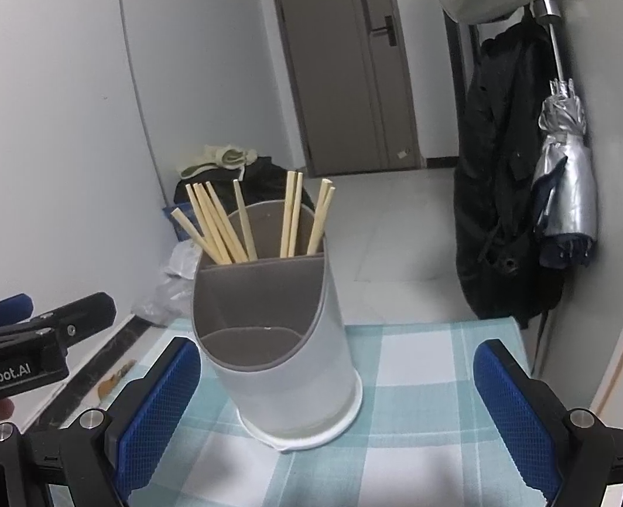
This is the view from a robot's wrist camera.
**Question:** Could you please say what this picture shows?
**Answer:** It shows a grey and white holder with wooden chopsticks standing on a checked cloth, with gripper fingers on either side and a room behind.

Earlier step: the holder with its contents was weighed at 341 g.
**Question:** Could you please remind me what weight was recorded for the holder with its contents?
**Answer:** The recorded weight was 341 g.

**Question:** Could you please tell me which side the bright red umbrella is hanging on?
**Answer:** The umbrella hanging on the right is silver, not bright red.

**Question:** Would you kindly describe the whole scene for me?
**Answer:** A two-tone utensil holder containing light wooden sticks stands on a teal and white checked cloth, between gripper fingers with blue textured pads. Behind it are a pale tiled floor, plain walls and a closed door. Dark clothing and a folded silver umbrella hang on the right.

**Question:** i need the depth for the point at (297,98)
(in centimeters) Just the number.
**Answer:** 246.0

